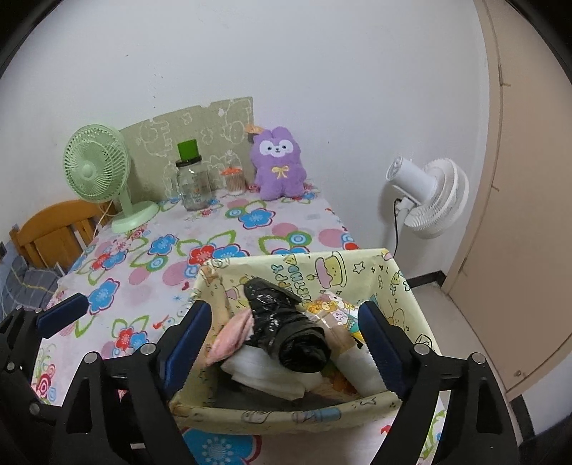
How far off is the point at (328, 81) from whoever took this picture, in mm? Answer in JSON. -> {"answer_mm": 532}
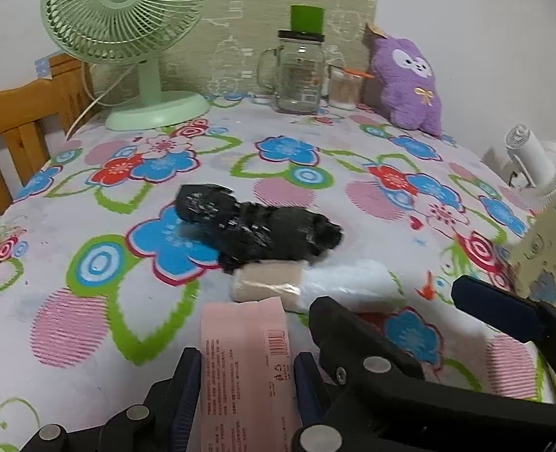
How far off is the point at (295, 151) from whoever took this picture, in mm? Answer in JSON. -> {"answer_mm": 344}
